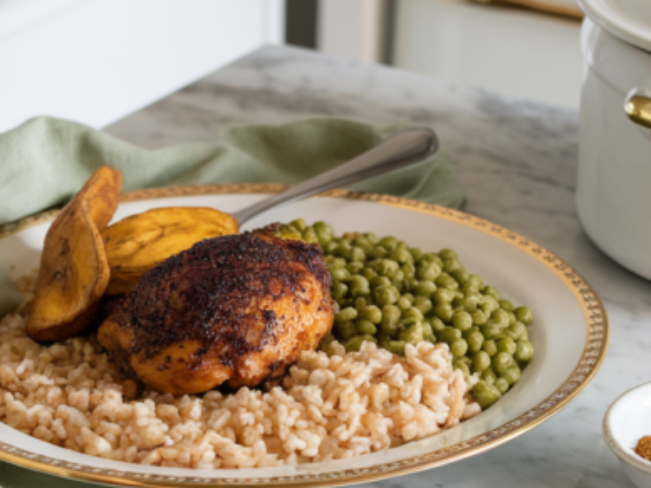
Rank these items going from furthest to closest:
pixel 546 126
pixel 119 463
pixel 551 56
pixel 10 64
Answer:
pixel 551 56 → pixel 10 64 → pixel 546 126 → pixel 119 463

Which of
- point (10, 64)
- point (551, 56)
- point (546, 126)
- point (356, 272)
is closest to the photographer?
point (356, 272)

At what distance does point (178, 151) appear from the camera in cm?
106

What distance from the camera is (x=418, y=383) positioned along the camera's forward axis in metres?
0.73

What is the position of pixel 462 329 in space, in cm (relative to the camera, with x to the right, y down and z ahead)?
(8, 5, 80)

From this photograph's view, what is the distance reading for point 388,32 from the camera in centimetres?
244

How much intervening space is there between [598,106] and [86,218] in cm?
38

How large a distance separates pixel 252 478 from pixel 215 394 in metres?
0.09

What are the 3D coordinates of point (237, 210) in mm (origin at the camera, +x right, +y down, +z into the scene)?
(-67, -25, 977)

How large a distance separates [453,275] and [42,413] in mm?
297

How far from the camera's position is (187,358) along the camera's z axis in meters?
0.72

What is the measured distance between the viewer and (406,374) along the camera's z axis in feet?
2.45

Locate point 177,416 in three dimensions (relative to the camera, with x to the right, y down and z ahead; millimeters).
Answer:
(-83, 96, 713)

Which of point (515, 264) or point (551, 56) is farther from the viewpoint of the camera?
point (551, 56)

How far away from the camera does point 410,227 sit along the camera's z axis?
0.97 meters

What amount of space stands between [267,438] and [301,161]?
436 mm

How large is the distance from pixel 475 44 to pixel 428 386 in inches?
65.5

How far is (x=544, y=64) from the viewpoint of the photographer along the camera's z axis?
227 centimetres

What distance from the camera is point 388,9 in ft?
7.94

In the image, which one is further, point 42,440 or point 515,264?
point 515,264

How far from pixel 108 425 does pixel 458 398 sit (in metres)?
0.20

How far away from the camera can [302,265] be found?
2.57 ft
